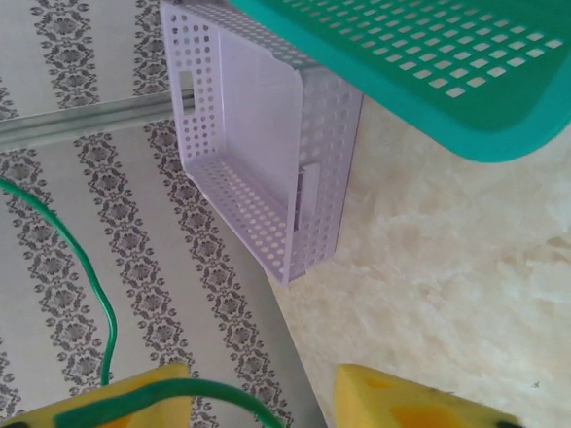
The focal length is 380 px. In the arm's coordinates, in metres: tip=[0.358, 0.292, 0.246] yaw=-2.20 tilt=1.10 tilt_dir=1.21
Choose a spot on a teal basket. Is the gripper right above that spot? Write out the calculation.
Teal basket: pixel (475, 72)
Where the gripper would land: right of the image
Gap right in the image ≈ -0.079 m
Gap up in the image ≈ 0.030 m
Image right, in the arm's axes = (cos(yaw), sin(yaw)) = (cos(-2.20), sin(-2.20)) = (-0.589, -0.808)
Image up, in the arm's axes = (-sin(yaw), cos(yaw)) = (0.808, -0.589)
Move = gap right * image right + gap up * image up = -0.079 * (-0.589, -0.808) + 0.030 * (0.808, -0.589) = (0.071, 0.046) m
Goal = tip + move = (0.358, 0.292) + (0.071, 0.046) = (0.429, 0.338) m
Distance to move = sqrt(0.071^2 + 0.046^2) = 0.085 m
Lined up (within 0.02 m)? 0.085 >= 0.02, so no
